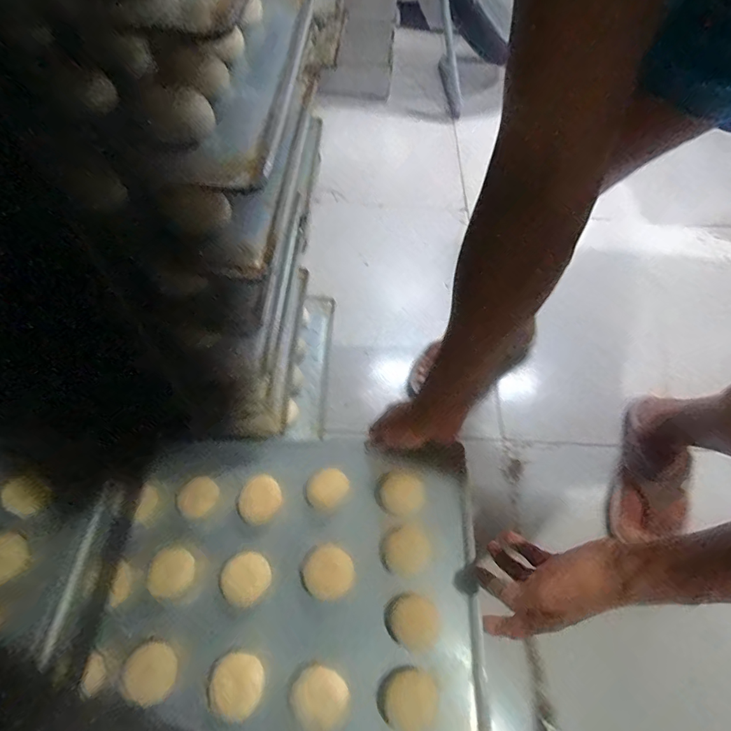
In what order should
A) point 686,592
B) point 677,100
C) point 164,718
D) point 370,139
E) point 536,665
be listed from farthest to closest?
point 370,139 > point 536,665 > point 164,718 > point 677,100 > point 686,592

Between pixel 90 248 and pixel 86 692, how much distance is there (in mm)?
439

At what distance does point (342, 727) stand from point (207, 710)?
0.130 meters

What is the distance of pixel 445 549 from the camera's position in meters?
0.477

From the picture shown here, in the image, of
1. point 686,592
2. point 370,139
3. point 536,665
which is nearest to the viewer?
point 686,592

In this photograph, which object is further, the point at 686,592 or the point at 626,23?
the point at 626,23

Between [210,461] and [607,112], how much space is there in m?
0.564

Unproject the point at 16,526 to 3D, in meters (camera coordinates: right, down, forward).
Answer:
(-0.404, 0.186, 0.498)

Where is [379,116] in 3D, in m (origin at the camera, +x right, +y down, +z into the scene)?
(0.041, -0.704, 1.218)

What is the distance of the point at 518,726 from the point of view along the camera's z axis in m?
0.512

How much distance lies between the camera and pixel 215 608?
17.81 inches

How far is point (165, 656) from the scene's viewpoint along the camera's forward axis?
1.390 ft

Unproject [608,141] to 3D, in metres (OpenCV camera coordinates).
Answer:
(0.224, -0.207, 0.397)

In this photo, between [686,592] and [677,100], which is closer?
[686,592]

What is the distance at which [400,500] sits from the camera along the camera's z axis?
502 mm

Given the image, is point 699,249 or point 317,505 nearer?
point 317,505

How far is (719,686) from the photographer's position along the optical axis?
595 mm

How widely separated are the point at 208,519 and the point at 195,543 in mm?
28

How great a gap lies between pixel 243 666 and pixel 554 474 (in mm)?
518

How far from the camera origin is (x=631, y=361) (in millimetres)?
1008

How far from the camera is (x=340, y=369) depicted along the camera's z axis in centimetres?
76.5

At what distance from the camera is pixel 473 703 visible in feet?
1.344

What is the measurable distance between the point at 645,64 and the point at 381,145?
953 millimetres
